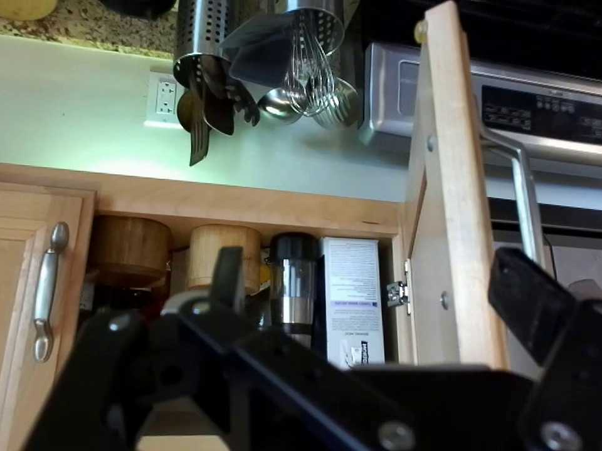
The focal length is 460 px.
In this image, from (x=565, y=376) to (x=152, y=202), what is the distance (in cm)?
45.5

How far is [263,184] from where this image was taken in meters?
0.870

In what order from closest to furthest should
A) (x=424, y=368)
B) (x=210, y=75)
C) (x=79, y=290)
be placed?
1. (x=424, y=368)
2. (x=79, y=290)
3. (x=210, y=75)

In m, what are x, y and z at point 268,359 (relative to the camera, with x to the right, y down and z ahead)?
(-0.006, 0.026, 0.089)

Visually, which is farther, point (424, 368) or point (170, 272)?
point (170, 272)

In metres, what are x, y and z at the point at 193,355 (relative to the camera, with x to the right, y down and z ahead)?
(-0.027, 0.032, 0.112)

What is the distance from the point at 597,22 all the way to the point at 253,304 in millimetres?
877

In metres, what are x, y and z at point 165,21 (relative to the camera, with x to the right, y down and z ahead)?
(-0.265, -0.399, 0.890)

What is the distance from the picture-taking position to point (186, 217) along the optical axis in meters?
0.499

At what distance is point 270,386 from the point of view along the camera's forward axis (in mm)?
84

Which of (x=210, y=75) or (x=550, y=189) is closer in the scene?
(x=210, y=75)

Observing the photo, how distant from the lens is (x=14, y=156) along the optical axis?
764 mm

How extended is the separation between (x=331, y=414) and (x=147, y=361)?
0.179ft

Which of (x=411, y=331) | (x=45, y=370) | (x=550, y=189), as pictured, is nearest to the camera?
(x=45, y=370)

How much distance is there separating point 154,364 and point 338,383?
5.1 cm

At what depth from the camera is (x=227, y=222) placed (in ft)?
1.709

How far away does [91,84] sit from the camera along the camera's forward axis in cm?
83.1

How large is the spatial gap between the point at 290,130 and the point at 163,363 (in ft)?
2.727

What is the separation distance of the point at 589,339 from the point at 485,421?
3.5 cm

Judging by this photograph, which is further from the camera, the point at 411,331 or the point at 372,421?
the point at 411,331

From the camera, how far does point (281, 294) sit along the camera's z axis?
1.800ft

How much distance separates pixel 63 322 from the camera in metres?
0.408

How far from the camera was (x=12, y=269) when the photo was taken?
0.427 m
